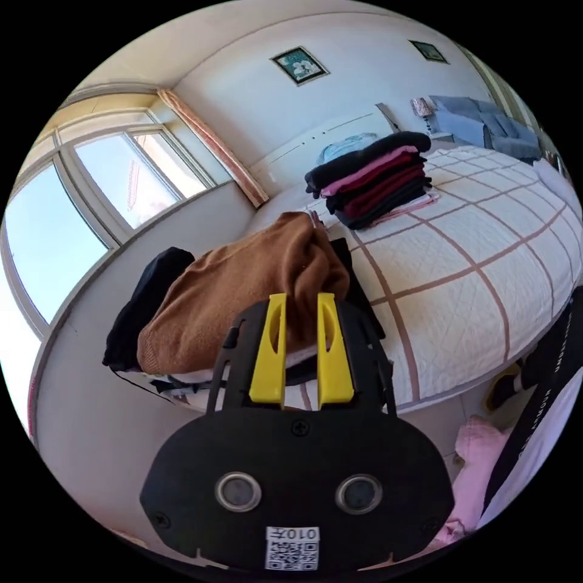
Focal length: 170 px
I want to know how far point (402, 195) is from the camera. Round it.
42 cm
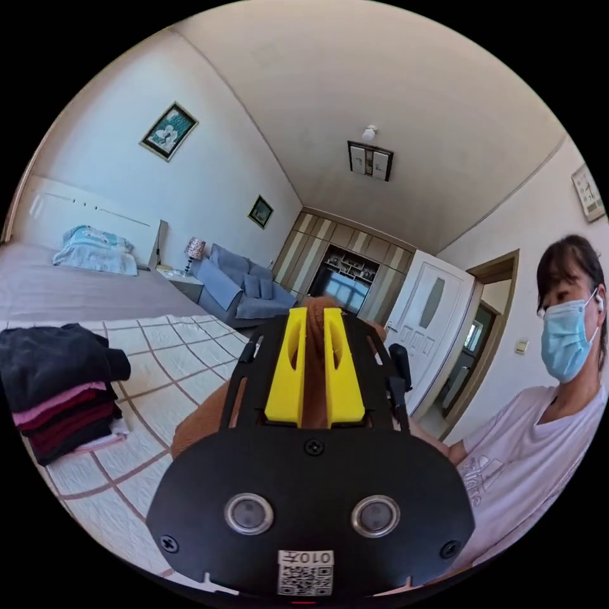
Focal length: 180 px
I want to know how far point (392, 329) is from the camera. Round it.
231 cm
